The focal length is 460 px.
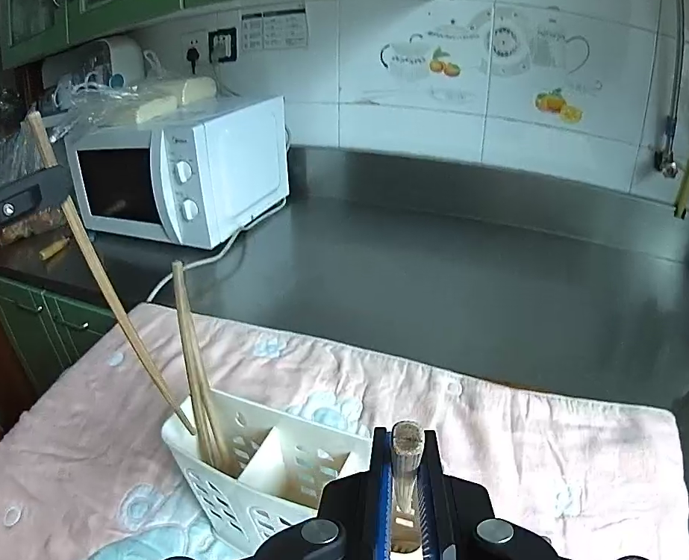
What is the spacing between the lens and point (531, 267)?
79.5 cm

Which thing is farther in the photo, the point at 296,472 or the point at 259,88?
the point at 259,88

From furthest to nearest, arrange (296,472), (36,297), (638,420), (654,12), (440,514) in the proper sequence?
(36,297) > (654,12) > (638,420) > (296,472) > (440,514)

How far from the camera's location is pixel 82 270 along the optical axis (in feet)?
2.85

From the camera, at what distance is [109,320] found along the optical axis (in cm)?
81.4

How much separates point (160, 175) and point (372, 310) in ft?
1.54

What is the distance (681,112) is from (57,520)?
1185mm

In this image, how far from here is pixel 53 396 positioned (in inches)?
20.74

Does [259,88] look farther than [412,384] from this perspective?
Yes

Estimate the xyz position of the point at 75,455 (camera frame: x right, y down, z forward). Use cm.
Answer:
(-32.2, 19.1, 44.3)

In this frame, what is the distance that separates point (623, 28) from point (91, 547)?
113.8cm

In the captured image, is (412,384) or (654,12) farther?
(654,12)

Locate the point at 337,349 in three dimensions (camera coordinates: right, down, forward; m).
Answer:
(-0.010, 0.090, 0.593)

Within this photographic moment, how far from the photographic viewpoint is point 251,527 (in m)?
0.30

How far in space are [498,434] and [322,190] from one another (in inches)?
30.97

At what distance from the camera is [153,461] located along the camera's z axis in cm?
44.1

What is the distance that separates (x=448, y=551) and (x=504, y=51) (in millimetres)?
950

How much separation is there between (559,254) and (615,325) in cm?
23.6

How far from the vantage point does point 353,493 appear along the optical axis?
3.58 inches

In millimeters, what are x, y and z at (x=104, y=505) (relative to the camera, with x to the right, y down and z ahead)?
(-256, 222, 388)

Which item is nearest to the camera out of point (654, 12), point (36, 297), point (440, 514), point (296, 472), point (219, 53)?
point (440, 514)

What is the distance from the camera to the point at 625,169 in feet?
2.67

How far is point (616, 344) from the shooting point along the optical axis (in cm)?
59.6
